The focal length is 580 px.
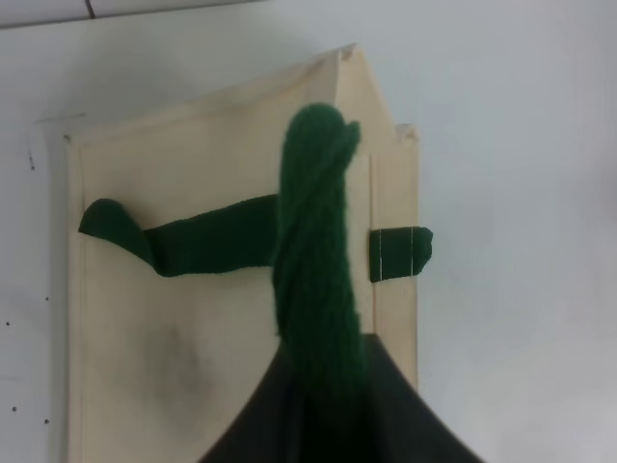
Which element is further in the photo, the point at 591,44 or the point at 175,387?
the point at 591,44

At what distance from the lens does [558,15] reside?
52.6cm

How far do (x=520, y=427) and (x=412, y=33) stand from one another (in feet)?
1.093

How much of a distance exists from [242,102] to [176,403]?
223 millimetres

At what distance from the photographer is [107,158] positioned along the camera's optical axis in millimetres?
451

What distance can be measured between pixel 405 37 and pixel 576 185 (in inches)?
7.57

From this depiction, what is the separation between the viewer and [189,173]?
43.5cm

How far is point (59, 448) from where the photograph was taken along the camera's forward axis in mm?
415

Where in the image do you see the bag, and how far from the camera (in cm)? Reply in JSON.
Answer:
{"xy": [194, 338], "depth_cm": 42.7}

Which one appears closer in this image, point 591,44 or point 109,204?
point 109,204

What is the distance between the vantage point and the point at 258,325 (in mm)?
421

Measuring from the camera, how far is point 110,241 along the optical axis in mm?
429

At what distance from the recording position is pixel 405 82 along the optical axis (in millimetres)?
496

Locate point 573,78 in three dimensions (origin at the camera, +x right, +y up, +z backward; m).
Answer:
(0.232, 0.131, -0.517)

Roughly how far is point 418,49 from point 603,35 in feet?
0.567

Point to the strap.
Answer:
(318, 251)

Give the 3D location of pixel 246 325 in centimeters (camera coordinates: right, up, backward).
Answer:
(-4.4, -7.0, -42.2)

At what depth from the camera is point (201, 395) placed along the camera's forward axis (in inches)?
16.54
